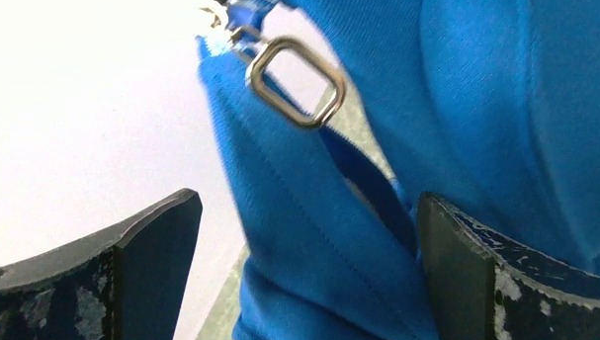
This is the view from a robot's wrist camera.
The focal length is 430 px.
Say how far pixel [203, 248] is from pixel [187, 72]. Give it in centimetres. No need to be exact.
Roughly 29 centimeters

From this vantage point, how far off is pixel [543, 285] (centimetres)? No need to be exact.
Roughly 7 centimeters

How far away from the viewer does pixel [203, 248] sit (centimetres)? No need to be exact.
Roughly 72 centimeters

Less than 30 centimeters from the camera: is that where pixel [386, 51] is? (yes/no)
Yes

How far is pixel [577, 108] from where the picture was taken (centimetres)? No need to be exact.
Roughly 12 centimeters

What's the z-distance of pixel [187, 72] from the camera (centimetres)? No need to be exact.
Roughly 63 centimeters

Of pixel [348, 312] and pixel [12, 251], which lies nearer to the camera?
Pixel [348, 312]

